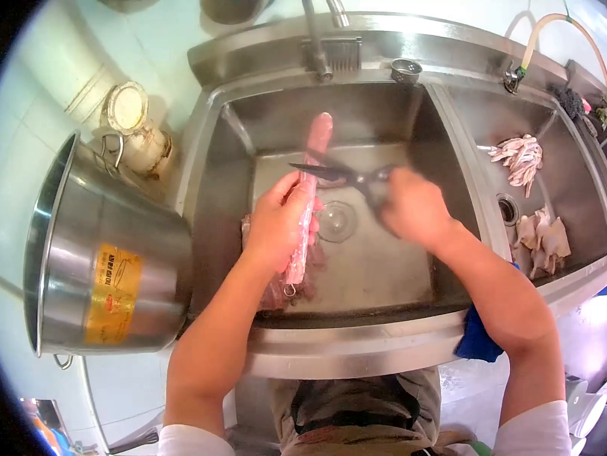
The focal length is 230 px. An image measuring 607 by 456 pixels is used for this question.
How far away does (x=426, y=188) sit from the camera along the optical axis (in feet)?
0.926

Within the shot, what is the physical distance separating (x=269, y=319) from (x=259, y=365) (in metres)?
0.118

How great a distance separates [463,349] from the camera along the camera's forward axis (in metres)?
0.246

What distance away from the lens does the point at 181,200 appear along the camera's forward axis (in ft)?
1.367

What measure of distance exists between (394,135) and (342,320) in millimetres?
508

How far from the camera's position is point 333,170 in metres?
0.293

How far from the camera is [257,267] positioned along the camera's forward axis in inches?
10.41

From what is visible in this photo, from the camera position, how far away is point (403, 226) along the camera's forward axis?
301mm

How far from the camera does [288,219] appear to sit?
0.271 m

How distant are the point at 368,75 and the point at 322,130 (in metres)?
0.326

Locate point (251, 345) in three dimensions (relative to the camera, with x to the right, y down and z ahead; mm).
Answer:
(-132, 284, 510)

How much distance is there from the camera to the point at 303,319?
19.61 inches

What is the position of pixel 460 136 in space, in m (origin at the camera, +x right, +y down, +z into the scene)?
(0.306, -0.181, 0.360)

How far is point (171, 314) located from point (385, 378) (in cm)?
42.7

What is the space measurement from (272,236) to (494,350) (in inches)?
14.28

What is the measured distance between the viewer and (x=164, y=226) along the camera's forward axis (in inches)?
11.53

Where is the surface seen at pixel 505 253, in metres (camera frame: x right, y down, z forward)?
(0.328, 0.045, 0.275)
